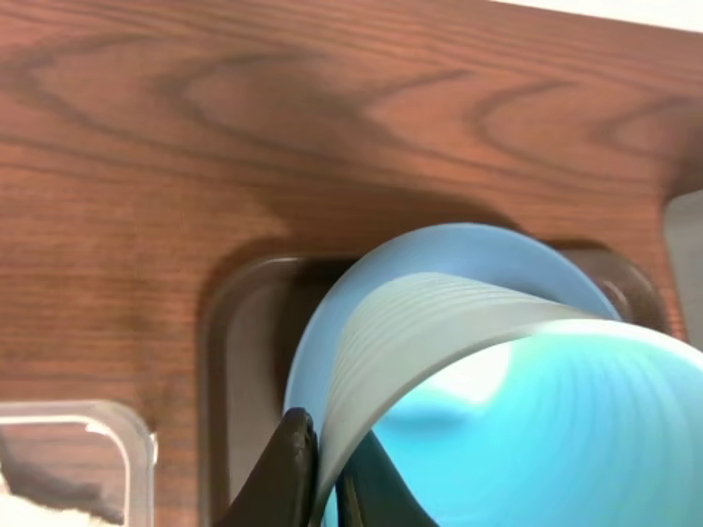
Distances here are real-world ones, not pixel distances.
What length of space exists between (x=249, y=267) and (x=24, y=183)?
130 millimetres

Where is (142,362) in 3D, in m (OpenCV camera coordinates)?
(-0.110, 0.052, 0.244)

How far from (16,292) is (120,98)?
124mm

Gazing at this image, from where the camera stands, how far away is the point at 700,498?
0.093 m

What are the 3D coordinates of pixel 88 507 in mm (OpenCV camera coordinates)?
(-128, 119, 222)

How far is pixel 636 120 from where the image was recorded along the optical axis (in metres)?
0.383

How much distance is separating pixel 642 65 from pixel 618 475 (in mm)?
399

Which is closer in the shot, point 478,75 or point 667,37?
point 478,75

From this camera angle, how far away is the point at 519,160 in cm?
34.3

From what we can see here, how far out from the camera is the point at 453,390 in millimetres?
151

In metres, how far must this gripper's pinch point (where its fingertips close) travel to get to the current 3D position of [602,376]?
0.068

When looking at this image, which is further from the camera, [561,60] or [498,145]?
[561,60]

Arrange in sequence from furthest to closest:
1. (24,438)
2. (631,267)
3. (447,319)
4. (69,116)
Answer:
1. (631,267)
2. (69,116)
3. (24,438)
4. (447,319)

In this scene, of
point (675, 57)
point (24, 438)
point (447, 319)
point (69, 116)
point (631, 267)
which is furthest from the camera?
point (675, 57)

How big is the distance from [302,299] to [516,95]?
0.222 meters

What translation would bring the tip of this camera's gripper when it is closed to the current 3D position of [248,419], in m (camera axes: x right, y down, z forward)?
(-0.049, 0.050, 0.157)

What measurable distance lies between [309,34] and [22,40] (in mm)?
173

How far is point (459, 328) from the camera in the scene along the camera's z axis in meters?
0.079

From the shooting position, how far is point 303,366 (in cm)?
21.8

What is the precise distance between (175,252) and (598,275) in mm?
271

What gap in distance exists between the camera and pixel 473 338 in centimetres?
7.1

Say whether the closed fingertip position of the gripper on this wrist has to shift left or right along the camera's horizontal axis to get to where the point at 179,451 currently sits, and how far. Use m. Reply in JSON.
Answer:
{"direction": "left", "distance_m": 0.082}

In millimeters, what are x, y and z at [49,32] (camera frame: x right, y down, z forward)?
(-179, -136, 269)

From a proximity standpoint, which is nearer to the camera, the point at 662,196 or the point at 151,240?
the point at 151,240

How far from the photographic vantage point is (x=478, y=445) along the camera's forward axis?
0.469 feet

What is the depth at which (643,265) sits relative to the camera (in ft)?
1.156

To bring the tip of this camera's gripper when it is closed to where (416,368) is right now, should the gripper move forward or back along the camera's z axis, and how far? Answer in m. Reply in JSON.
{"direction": "back", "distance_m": 0.022}
